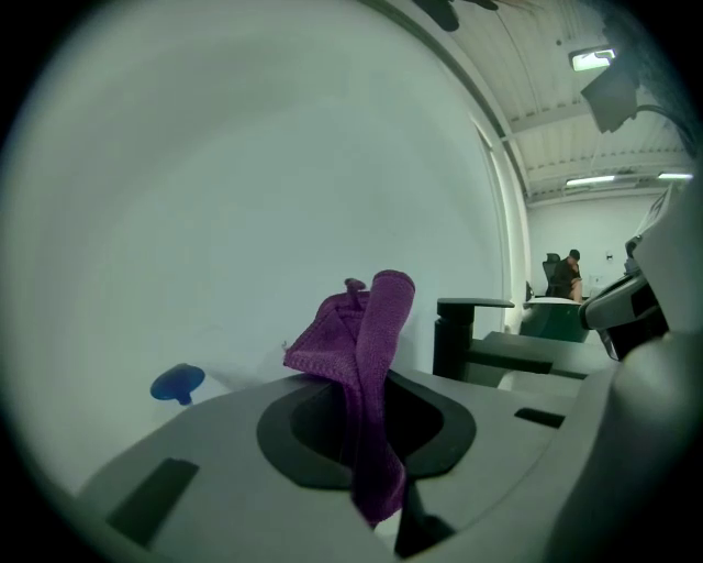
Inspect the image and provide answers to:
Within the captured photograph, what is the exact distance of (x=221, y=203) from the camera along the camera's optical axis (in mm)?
113

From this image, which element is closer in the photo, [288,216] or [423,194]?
[288,216]

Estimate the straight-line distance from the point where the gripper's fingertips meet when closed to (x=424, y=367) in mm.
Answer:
216

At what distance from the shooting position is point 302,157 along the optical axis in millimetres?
149

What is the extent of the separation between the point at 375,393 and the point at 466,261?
378 mm

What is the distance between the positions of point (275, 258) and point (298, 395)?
114 mm

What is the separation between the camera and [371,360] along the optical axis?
8.6 centimetres

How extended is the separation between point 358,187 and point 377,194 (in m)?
0.029

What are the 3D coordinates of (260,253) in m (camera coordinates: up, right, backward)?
(0.025, -0.082, -0.133)

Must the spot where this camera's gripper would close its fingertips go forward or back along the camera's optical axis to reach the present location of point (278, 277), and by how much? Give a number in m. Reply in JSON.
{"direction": "forward", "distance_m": 0.032}

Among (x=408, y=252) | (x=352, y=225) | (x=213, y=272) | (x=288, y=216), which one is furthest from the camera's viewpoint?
(x=408, y=252)

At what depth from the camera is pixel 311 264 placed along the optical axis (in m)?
0.158

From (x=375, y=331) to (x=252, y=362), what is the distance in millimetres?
119

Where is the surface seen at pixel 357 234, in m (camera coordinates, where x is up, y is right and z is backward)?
(0.054, 0.004, -0.185)

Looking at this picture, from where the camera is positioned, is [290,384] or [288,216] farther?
[288,216]

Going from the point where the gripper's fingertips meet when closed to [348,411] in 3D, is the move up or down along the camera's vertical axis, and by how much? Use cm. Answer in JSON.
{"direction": "down", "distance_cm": 2.5}

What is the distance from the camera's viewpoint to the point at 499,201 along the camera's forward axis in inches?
23.66

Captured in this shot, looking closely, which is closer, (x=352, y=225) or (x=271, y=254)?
(x=271, y=254)

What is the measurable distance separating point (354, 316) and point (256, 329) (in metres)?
0.093

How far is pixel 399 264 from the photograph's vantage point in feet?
0.722

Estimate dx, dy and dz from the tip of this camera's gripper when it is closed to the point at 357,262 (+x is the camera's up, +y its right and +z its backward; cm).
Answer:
(7.6, -0.4, -7.5)

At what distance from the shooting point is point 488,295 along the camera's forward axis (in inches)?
17.54

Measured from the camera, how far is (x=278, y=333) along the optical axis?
142 millimetres

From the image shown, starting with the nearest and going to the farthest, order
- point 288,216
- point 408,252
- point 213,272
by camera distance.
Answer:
point 213,272, point 288,216, point 408,252

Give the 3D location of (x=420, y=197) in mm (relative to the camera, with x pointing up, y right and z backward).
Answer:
(141, 110, -248)

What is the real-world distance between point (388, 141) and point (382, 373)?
0.307 metres

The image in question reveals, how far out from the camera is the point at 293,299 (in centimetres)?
14.9
